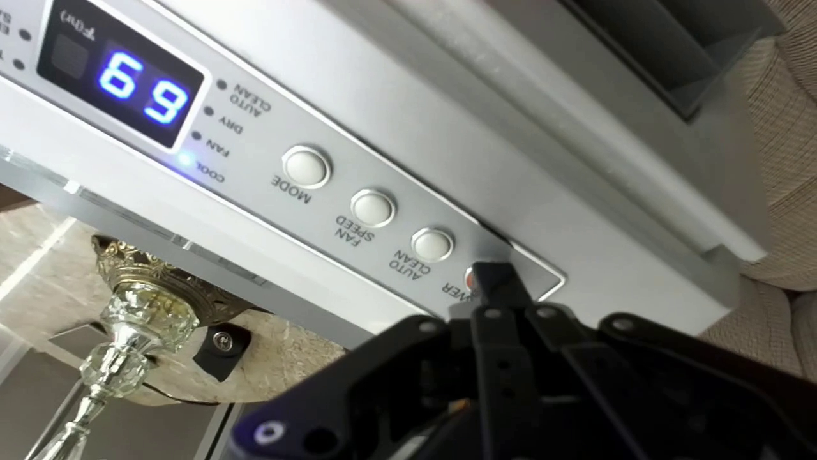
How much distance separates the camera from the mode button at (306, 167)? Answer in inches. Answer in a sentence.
Seen from the camera, the mode button at (306, 167) lies at a depth of 6 inches.

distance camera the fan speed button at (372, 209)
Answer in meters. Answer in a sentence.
From where the picture was taken, the fan speed button at (372, 209) is about 0.16 meters away.

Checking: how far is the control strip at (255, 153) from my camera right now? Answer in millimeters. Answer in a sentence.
The range from the camera to the control strip at (255, 153) is 156 millimeters.

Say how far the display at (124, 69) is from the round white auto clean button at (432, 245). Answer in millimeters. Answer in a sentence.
The estimated distance from the round white auto clean button at (432, 245) to the display at (124, 69) is 113 millimeters.

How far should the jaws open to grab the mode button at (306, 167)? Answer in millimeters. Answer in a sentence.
From the image, the width of the mode button at (306, 167) is estimated at 16 millimeters.

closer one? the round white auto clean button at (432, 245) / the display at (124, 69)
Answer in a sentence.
Comparing the round white auto clean button at (432, 245) with the display at (124, 69), the nearer to the camera is the display.

